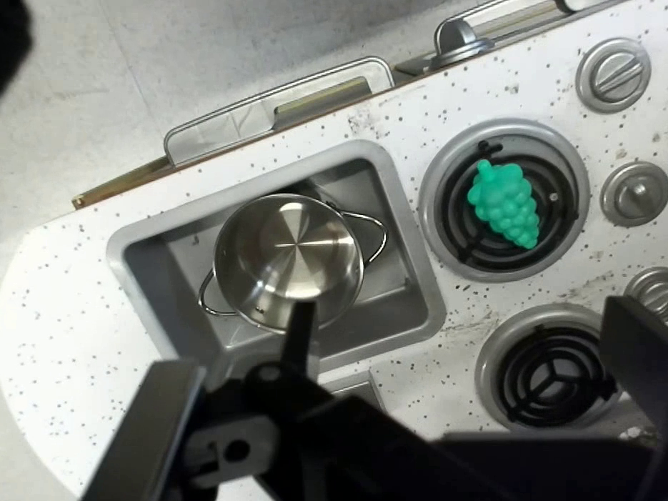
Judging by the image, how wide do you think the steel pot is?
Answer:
12.9cm
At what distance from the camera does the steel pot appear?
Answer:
46.2cm
